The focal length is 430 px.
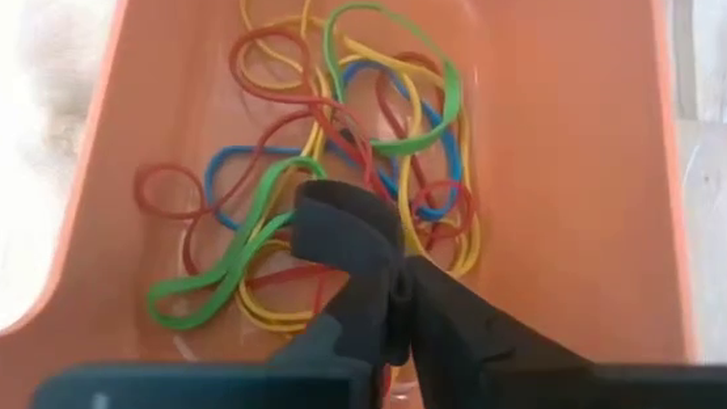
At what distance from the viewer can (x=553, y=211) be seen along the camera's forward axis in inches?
5.41

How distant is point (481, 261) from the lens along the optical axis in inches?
6.52

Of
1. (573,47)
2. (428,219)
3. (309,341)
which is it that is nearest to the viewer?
(309,341)

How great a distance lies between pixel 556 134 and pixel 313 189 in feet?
0.270

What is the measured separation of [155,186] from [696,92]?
0.238m

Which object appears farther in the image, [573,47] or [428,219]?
[428,219]

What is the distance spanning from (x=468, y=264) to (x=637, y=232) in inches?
2.57

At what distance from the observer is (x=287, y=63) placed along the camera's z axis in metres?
0.174

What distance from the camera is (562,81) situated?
144mm

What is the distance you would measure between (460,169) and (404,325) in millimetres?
95

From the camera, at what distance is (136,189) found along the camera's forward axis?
0.132 metres

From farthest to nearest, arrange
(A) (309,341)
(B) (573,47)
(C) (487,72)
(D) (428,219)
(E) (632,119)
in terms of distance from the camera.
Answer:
(C) (487,72), (D) (428,219), (B) (573,47), (E) (632,119), (A) (309,341)

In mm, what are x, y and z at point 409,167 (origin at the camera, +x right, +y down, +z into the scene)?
(18, -15, 170)

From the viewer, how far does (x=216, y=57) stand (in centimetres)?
16.8

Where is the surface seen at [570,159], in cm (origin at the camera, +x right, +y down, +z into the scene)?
(6.4, -1.4, 13.4)

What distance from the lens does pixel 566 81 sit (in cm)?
14.3

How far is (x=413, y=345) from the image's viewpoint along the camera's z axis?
0.311ft

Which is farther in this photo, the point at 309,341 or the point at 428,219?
the point at 428,219

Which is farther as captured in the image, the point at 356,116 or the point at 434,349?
the point at 356,116

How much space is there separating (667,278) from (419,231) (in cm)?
8.2

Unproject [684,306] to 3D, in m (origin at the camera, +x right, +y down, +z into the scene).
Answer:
(0.069, 0.022, 0.093)

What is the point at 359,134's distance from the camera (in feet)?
0.552

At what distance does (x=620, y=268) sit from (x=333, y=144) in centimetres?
10.5
